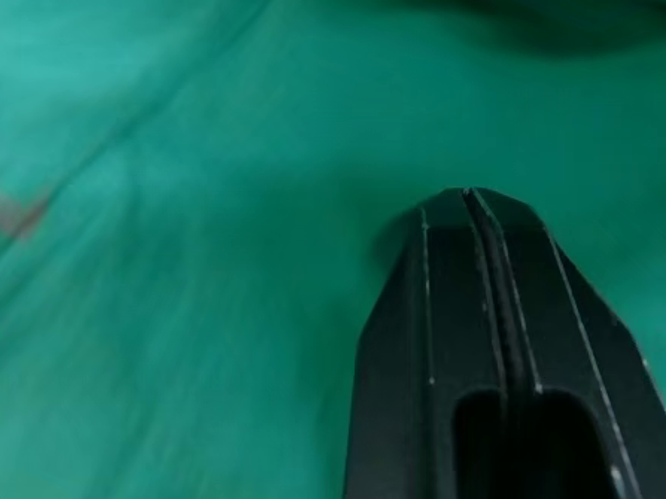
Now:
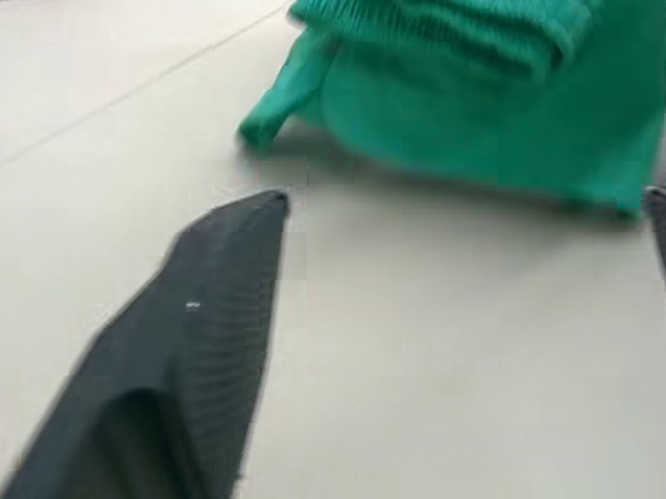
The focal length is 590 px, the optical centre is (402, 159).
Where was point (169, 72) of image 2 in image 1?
out of view
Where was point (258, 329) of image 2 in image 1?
on the gripper
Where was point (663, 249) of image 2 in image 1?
on the gripper
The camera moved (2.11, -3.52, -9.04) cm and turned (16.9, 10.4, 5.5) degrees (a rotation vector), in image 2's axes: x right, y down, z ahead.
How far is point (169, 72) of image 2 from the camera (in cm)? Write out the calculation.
In image 1: out of view, so can't triangulate
Estimated depth ≈ 44.9 cm
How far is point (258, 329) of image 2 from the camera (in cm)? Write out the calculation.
In image 1: it moves with the camera, so can't triangulate
Estimated depth ≈ 7.9 cm
